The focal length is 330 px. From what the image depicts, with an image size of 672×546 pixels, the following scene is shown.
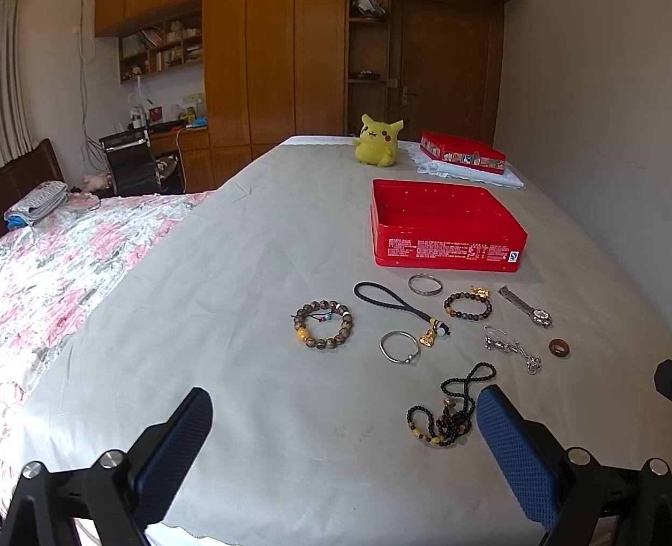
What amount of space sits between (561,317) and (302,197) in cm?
57.8

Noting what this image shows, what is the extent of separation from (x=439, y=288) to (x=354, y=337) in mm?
159

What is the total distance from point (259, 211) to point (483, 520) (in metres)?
0.652

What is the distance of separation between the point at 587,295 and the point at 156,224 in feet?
5.402

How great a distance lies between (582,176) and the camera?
1.305m

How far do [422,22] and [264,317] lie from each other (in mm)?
2970

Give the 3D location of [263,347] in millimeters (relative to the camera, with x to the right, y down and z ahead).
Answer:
(-82, 83, 356)

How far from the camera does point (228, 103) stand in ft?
7.316

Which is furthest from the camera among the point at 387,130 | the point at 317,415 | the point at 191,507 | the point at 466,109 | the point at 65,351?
the point at 466,109

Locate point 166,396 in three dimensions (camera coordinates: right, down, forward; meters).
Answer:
(-0.179, 0.126, 0.294)

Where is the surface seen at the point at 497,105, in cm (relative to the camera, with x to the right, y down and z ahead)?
(146.6, -157.9, 248.6)

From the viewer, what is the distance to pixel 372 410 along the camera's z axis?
0.943ft

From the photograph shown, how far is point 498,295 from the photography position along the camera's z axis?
43.7cm

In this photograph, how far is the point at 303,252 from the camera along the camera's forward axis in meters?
0.532

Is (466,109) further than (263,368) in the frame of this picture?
Yes

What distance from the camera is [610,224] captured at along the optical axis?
3.576ft

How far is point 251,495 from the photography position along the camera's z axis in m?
0.216

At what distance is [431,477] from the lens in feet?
0.747

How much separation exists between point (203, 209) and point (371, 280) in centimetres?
45.0

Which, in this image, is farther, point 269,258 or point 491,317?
point 269,258

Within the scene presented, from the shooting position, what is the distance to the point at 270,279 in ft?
1.532

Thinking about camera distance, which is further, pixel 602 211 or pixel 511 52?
pixel 511 52

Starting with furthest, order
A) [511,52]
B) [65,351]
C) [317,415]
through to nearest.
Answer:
1. [511,52]
2. [65,351]
3. [317,415]
